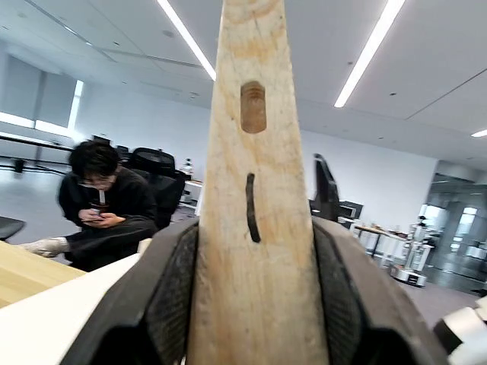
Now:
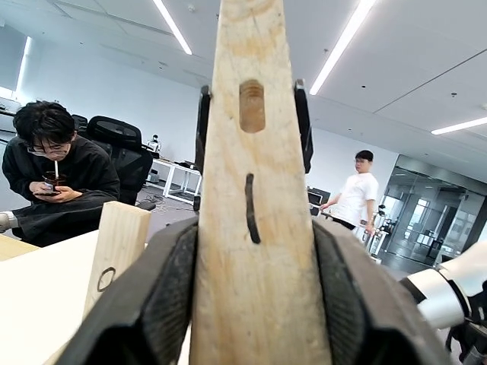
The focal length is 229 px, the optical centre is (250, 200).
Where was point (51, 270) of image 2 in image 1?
[97, 293]
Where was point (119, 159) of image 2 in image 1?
[156, 185]
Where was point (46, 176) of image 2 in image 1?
[93, 203]
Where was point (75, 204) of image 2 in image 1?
[118, 228]
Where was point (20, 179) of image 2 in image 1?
[72, 208]
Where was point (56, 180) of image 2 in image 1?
[102, 206]
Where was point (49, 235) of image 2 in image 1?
[96, 258]
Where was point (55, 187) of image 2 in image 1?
[101, 214]
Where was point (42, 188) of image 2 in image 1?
[90, 213]
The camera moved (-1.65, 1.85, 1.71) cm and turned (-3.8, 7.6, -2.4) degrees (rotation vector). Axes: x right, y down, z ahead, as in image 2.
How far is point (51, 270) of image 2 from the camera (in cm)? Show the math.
Same point in image 1: (97, 293)
Lens distortion: small
Without the rotation = (97, 293) rotated by (3.8, -7.6, 2.4) degrees = (49, 277)
Shift in y = 277 - 270 = 7 px, too small to triangulate
Estimated depth: about 45.9 cm
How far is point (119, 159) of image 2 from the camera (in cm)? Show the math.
Same point in image 1: (156, 185)
Lens distortion: small
Without the rotation = (156, 185) rotated by (3.8, -7.6, 2.4) degrees = (118, 163)
Shift in y = 163 - 159 = 4 px, too small to triangulate
Estimated depth: about 141.2 cm
